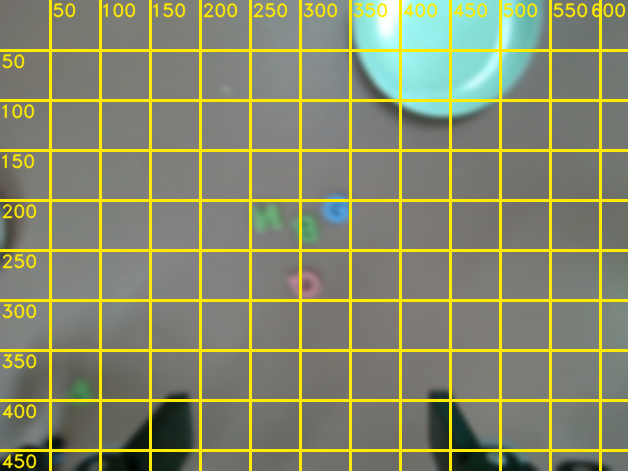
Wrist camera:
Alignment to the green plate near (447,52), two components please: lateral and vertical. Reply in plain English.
0.136 m to the right and 0.246 m up, roughly.
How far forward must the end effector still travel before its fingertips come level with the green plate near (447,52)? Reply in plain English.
Approx. 0.309 m.
